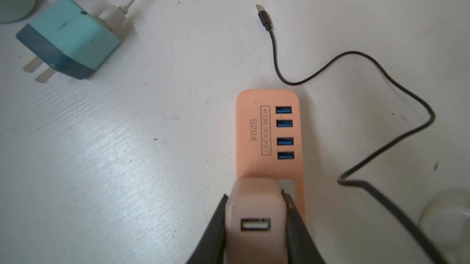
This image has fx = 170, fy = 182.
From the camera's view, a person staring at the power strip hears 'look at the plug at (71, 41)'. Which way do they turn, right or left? left
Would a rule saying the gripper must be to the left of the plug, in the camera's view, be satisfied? no
